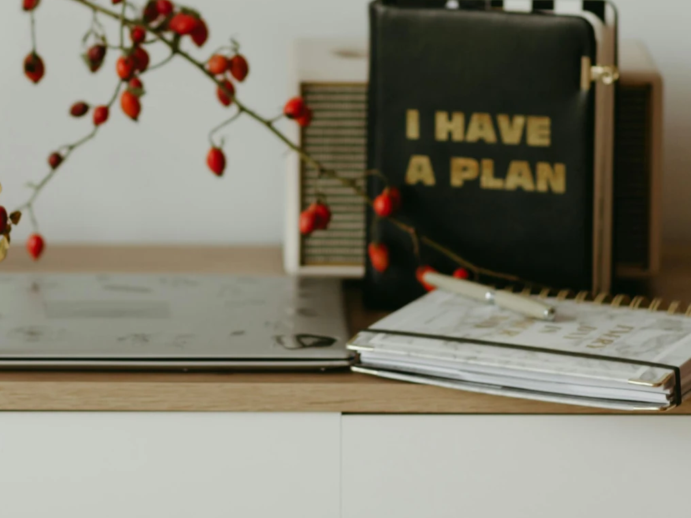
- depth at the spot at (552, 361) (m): 1.29
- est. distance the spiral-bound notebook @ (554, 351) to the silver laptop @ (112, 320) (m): 0.30
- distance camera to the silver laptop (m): 1.42
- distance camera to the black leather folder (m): 1.41
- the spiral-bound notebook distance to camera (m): 1.30
